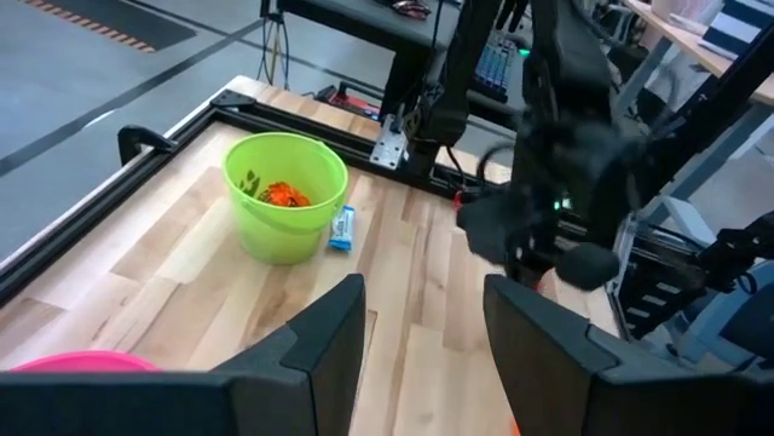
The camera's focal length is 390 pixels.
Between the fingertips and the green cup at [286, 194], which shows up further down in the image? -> the fingertips
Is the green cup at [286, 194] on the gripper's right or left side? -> left
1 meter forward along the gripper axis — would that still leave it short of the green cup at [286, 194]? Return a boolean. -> false
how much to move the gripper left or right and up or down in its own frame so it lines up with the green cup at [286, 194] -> 14.8 cm left; 8.6 cm down
